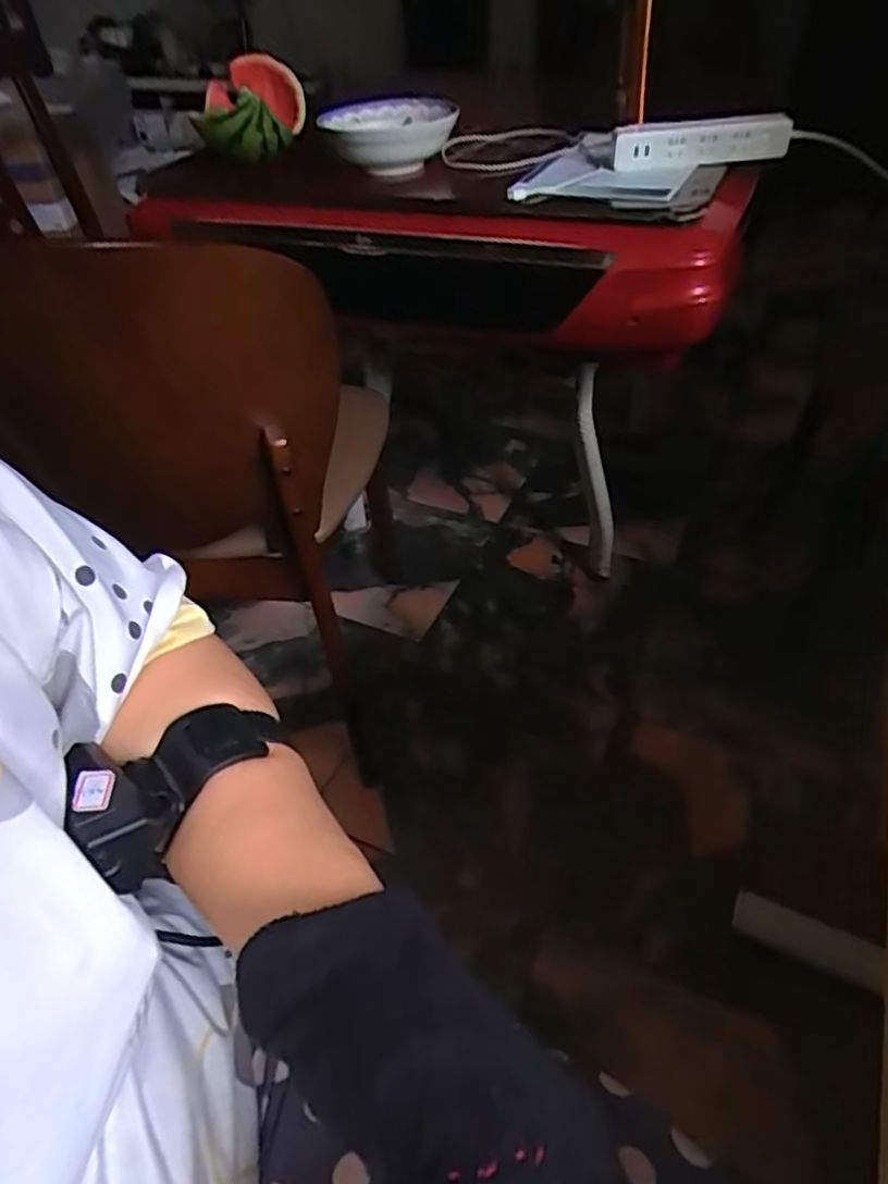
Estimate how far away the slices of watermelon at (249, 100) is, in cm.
106.8
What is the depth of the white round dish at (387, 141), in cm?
103.8
